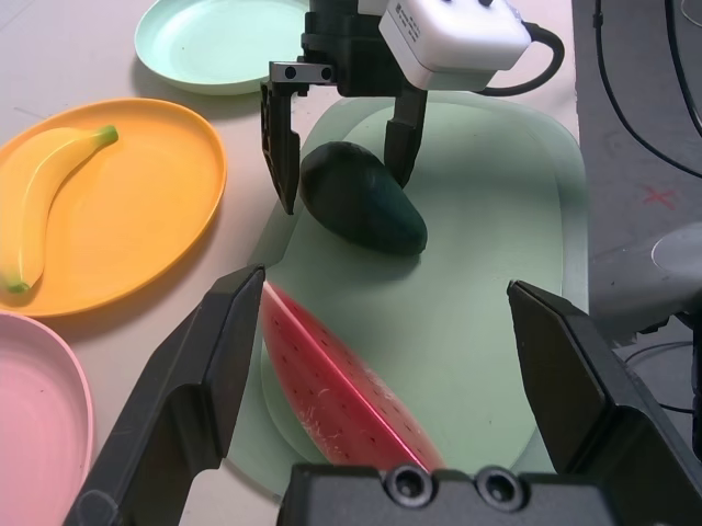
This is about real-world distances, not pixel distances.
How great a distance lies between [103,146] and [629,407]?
41.5cm

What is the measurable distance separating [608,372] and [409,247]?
8.06 inches

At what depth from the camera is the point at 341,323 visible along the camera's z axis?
27.8 cm

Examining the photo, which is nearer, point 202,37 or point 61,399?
point 61,399

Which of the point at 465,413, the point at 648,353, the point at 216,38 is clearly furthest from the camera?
the point at 648,353

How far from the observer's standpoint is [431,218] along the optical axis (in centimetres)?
31.3

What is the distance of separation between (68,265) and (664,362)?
1185mm

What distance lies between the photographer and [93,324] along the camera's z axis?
0.951ft

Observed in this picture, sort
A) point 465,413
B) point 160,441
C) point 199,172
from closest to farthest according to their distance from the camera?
1. point 160,441
2. point 465,413
3. point 199,172

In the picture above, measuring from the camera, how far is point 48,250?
0.319 m

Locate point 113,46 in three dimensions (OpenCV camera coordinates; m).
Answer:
(-0.252, -0.233, 0.454)

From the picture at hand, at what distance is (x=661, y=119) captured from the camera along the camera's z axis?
1.281 meters

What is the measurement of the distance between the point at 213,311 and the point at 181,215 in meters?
0.257

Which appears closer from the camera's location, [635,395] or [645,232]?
[635,395]

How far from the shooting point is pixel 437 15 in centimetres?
15.5

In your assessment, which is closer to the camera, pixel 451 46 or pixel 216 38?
pixel 451 46

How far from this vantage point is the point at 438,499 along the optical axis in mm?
58

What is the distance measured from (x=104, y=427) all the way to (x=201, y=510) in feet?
0.257

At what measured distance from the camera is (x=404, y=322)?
0.275m

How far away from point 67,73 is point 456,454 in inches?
19.62

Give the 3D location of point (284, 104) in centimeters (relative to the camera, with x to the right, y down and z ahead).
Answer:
(-3.6, -8.8, 23.5)

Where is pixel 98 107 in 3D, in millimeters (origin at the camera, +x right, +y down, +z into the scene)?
(-222, -139, 376)

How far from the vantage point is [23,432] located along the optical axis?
0.253 m
